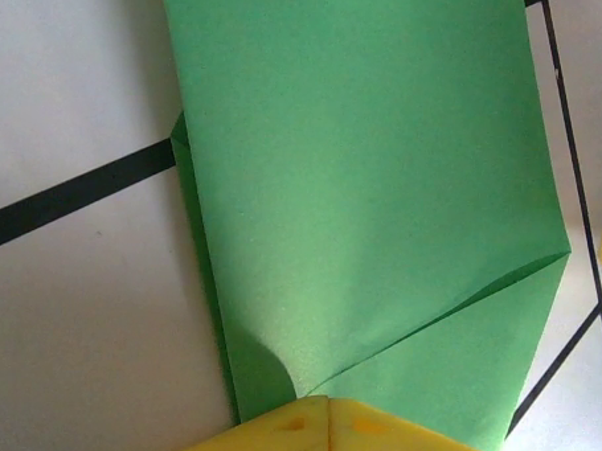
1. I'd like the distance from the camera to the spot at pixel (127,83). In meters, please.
approx. 0.073 m
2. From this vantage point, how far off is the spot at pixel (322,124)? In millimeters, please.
approx. 91 mm
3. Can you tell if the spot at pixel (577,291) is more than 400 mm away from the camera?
nope
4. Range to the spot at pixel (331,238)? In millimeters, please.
approx. 94 mm
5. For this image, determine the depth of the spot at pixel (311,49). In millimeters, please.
approx. 89 mm
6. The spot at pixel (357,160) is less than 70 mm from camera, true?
nope
